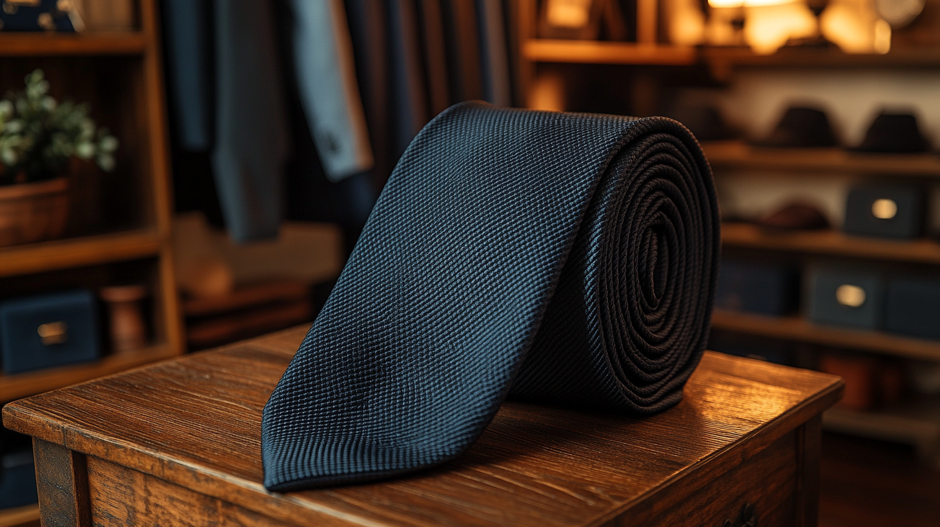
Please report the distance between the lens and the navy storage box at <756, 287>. Somewhere near 4.46 metres.
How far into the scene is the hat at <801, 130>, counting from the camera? 4.37 metres.
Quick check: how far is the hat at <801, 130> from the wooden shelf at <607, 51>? About 0.72 metres apart.
